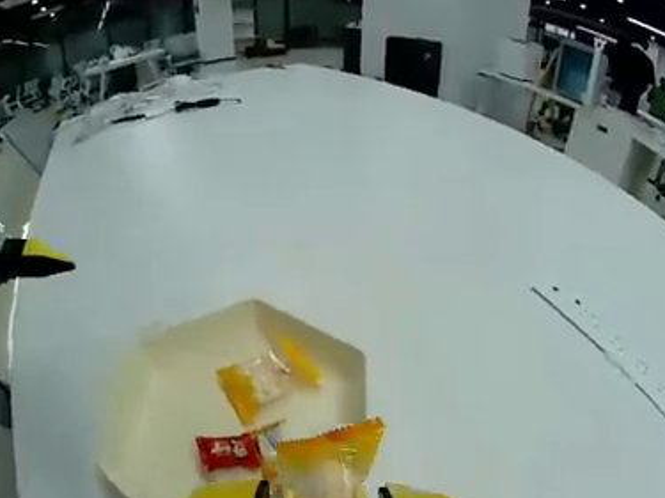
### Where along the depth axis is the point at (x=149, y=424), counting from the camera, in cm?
Around 25.2 centimeters.

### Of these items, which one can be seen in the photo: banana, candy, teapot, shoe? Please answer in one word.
Candy

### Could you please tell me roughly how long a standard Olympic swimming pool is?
A standard Olympic swimming pool is 50 metres long.

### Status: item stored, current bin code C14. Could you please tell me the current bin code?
The current bin code is C14.

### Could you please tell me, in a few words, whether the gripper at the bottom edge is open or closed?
Closed on a wrapped item

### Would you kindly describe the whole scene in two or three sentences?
A large white table fills most of the view, with a pale, angular container holding small wrapped sweets near the bottom. Some clear plastic and dark, slender items lie towards the far end of the table. Behind it is a dim indoor workspace with desks, a monitor and ceiling lights.

